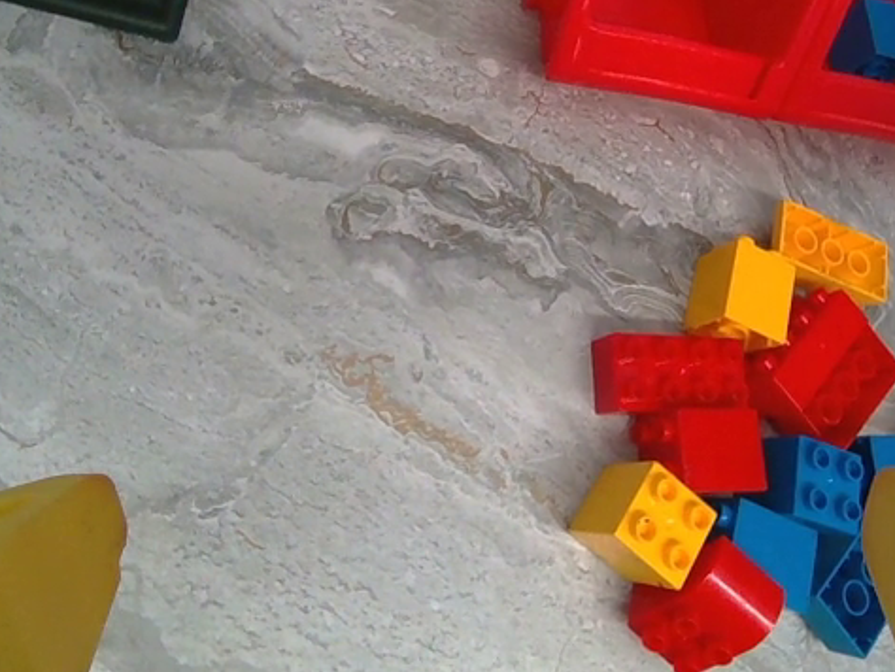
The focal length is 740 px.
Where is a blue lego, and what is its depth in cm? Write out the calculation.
Location: (775, 540)
Edge pixels: (734, 498), (812, 580)
Size in the image = √((812 − 734)² + (580 − 498)²) = 113 px
Real size ≈ 4.4 cm
Distance = focal length × real size / size in the image = 740 × 4.4 / 113 = 28.8 cm
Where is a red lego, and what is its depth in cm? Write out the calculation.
Location: (699, 625)
Edge pixels: (645, 645), (766, 574)
Size in the image = √((766 − 645)² + (645 − 574)²) = 140 px
Real size ≈ 5.1 cm
Distance = focal length × real size / size in the image = 740 × 5.1 / 140 = 27.0 cm
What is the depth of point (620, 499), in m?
0.273
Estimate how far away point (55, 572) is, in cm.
8.1
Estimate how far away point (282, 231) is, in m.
0.289
